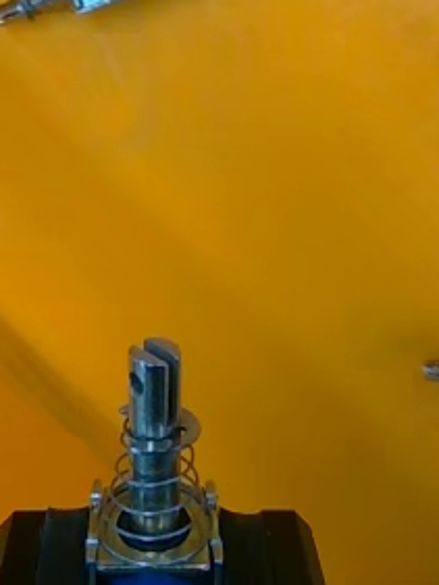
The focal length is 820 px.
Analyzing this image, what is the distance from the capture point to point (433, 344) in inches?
8.68

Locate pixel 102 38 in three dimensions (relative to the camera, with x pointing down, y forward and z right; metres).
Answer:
(-0.064, 0.200, -0.029)

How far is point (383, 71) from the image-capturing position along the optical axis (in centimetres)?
19.7

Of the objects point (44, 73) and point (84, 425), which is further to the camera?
point (84, 425)

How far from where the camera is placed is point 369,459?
0.234m

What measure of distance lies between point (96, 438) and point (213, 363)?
3.9 centimetres

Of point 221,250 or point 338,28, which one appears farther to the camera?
point 221,250

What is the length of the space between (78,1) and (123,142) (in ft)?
0.130

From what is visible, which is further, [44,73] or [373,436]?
[373,436]

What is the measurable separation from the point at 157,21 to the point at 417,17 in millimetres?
63

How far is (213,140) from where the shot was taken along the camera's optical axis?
8.14 inches

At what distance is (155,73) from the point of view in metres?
0.202

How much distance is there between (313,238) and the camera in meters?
0.213

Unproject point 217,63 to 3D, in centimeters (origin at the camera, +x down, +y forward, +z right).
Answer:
(-5.7, 20.0, 0.0)

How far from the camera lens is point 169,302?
223mm

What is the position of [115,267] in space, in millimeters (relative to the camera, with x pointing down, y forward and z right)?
(-7, 221, -28)

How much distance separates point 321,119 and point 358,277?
0.042 metres

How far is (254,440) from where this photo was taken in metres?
0.235

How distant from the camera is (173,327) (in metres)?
0.226

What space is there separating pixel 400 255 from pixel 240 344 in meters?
0.048

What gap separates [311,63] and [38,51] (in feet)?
0.229
